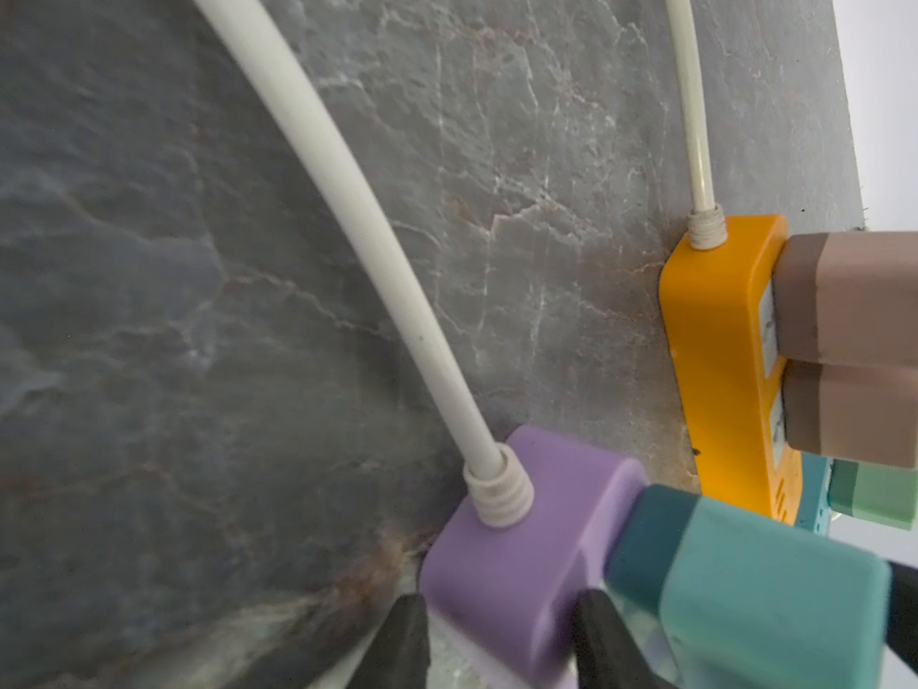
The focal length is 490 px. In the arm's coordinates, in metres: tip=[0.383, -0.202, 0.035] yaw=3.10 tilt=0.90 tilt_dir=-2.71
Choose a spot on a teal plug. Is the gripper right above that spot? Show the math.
Teal plug: at (764, 606)
Where the gripper would land: (487, 626)
Error right in the picture ≈ 0.025 m
Error up in the picture ≈ 0.010 m
Picture right, in the arm's axes = (cos(yaw), sin(yaw)) = (cos(3.10), sin(3.10)) = (-0.999, 0.042)
Picture up, in the arm's axes = (-sin(yaw), cos(yaw)) = (-0.042, -0.999)
Move = error right × picture right + error up × picture up = 0.025 × (-0.999, 0.042) + 0.010 × (-0.042, -0.999) = (-0.025, -0.009) m
Target = tip + move = (0.383, -0.202) + (-0.025, -0.009) = (0.358, -0.211) m
Length of the move = √((-0.025)² + (-0.009)²) = 0.027 m
Lined up (within 0.02 m)? 0.027 ≥ 0.02, so no
